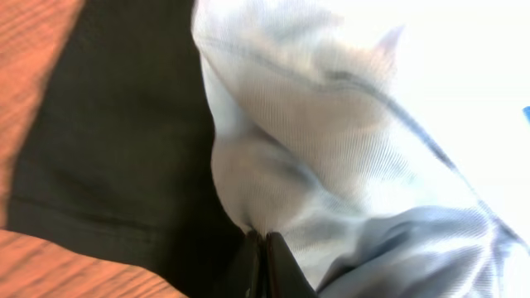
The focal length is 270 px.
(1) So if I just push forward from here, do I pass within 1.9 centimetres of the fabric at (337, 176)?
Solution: no
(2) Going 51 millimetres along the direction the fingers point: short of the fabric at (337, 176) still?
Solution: no
